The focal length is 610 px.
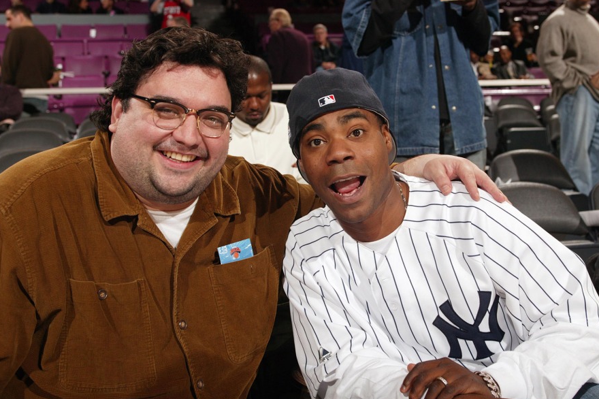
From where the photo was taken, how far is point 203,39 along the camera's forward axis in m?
2.03

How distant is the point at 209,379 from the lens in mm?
1910

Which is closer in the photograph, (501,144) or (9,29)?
(501,144)

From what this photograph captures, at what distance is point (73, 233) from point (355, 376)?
0.92 meters

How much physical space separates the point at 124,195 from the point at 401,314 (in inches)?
36.7

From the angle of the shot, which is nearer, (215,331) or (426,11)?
(215,331)

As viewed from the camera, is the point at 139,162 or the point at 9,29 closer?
the point at 139,162

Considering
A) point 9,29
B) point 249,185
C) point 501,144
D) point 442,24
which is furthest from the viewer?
point 9,29

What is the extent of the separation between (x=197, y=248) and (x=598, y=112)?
4.19 m

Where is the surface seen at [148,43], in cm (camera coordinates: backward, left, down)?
(-202, 50, -52)

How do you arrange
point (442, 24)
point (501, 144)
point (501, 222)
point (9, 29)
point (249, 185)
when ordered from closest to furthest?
point (501, 222)
point (249, 185)
point (442, 24)
point (501, 144)
point (9, 29)

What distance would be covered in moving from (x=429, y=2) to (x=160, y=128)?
1605mm

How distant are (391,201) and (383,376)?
0.54 metres

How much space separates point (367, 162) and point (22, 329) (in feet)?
3.61

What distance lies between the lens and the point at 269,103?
387 centimetres

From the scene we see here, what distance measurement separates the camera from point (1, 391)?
1.70m

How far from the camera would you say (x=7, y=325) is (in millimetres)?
1640

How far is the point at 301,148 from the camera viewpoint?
6.46ft

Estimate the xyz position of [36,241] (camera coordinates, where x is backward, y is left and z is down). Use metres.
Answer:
(-1.72, 0.74, 0.12)

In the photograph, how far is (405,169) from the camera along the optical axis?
217 cm

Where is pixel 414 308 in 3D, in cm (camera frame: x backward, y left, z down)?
(-184, -35, 33)

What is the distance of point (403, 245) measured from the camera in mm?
1875

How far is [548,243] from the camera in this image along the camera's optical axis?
172cm
